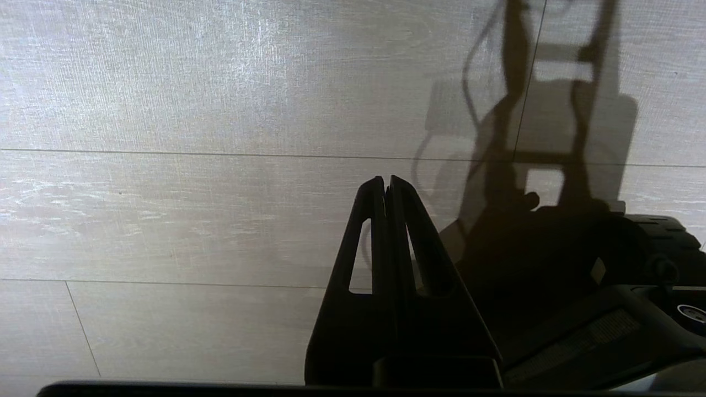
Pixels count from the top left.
Camera-to-spot at pixel (472, 46) range?

38.5 cm

Tell me how far into the scene the spot at pixel (173, 376) sits, measured from the camera.

60.1 cm

Relative to the camera, is the spot at pixel (164, 245) nearer than the spot at pixel (545, 365)? Write 1 for yes and 0 for no.

0

